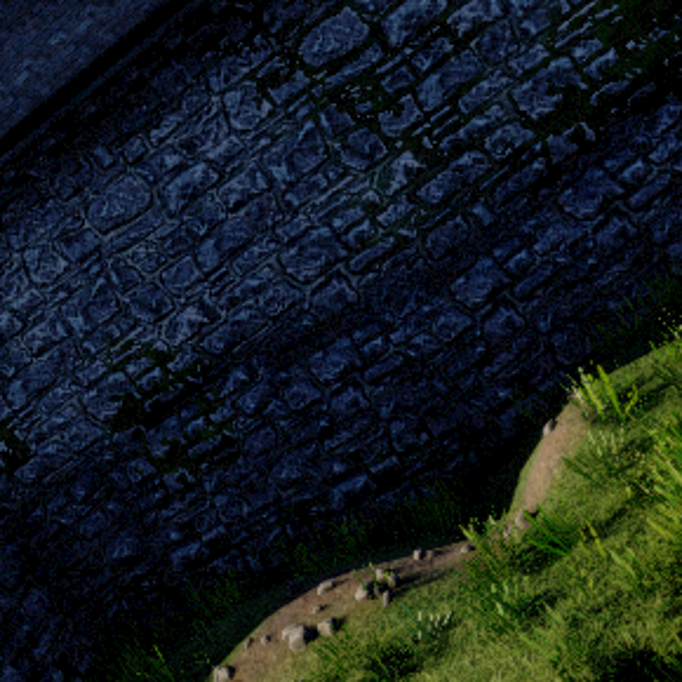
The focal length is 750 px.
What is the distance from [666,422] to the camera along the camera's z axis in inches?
361

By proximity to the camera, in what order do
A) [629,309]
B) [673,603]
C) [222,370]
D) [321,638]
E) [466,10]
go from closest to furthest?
1. [673,603]
2. [321,638]
3. [466,10]
4. [629,309]
5. [222,370]

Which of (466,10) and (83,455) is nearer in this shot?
(466,10)

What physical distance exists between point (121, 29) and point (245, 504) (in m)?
9.04

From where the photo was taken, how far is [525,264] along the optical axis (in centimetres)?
1338

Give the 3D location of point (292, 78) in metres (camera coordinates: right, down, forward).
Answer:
(-0.87, -4.71, 12.92)

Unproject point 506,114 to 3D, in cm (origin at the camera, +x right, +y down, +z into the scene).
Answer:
(284, -400, 1313)

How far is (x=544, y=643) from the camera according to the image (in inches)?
290

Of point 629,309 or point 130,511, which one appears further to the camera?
point 130,511

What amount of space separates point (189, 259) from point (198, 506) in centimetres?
481

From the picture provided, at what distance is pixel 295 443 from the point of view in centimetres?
1421

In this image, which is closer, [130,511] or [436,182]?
[436,182]

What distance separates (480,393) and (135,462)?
22.3 feet

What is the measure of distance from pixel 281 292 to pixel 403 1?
565cm

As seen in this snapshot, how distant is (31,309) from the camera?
14.3m

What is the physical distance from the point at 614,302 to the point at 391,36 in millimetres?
5890

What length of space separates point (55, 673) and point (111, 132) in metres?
9.96

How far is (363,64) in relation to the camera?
506 inches

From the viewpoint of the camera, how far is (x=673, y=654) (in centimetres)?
674

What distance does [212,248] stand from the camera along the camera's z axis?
45.7 ft

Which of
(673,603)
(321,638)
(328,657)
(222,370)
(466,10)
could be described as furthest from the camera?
(222,370)

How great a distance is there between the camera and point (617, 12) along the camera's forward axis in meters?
12.6

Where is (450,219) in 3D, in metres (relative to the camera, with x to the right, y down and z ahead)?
(1.91, -2.25, 13.73)
